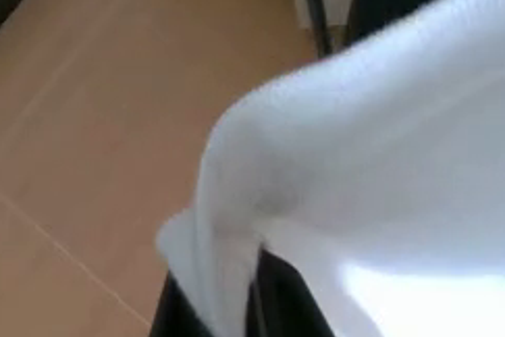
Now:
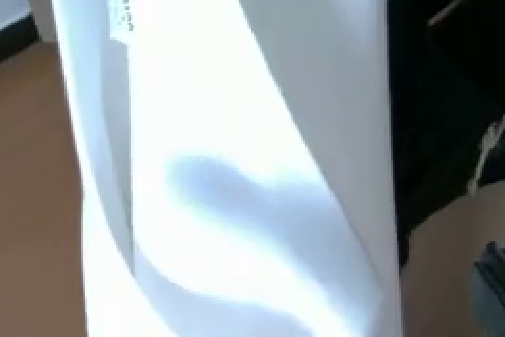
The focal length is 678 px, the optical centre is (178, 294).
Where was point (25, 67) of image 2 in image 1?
out of view
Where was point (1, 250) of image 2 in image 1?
[129, 141]
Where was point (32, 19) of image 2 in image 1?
out of view
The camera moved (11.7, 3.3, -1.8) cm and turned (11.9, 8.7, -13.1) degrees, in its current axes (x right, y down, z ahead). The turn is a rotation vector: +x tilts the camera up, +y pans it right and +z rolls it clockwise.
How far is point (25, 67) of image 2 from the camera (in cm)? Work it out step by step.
Same point in image 1: out of view, so can't triangulate
Depth ≈ 200.4 cm
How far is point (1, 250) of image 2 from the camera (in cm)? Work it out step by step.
Same point in image 1: (129, 141)
Lens distortion: small
With the camera's turn undone = (129, 141) rotated by (-11.9, -8.7, 13.1) degrees = (47, 263)
Shift in x = 47 - 1 = 46 px
Pixels from centre = 47 - 178 = -131 px
Depth = (focal length · move right - pixels from centre · move ahead) / shift = (678 · 11.7 - (-131) · (-1.8)) / 46 = (7932.6 - 235.8) / 46 = 7696.8 / 46 = 167.3 cm
